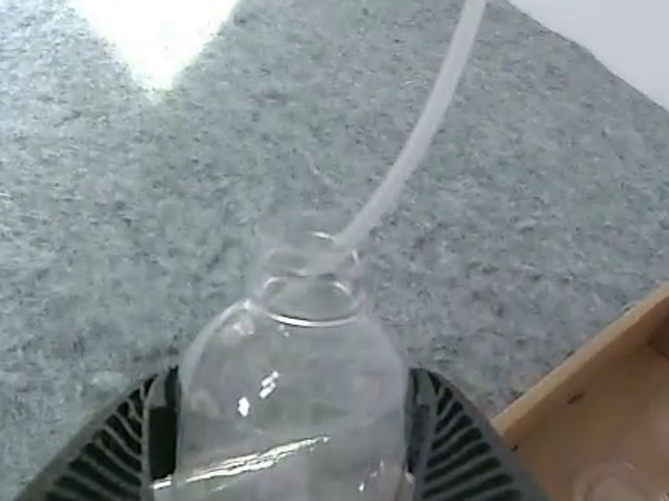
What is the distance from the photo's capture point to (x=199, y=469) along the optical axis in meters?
0.122

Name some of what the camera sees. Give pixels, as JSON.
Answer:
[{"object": "clear plastic bottle", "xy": [279, 480]}]

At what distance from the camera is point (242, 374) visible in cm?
13.0

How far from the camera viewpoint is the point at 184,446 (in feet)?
0.403

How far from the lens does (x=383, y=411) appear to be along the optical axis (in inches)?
5.09

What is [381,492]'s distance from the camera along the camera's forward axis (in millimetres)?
129

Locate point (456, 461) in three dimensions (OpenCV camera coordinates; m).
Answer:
(0.018, 0.031, 0.100)

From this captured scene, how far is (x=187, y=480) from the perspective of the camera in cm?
12.2

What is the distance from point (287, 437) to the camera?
0.413ft

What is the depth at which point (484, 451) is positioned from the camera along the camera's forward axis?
0.336 ft
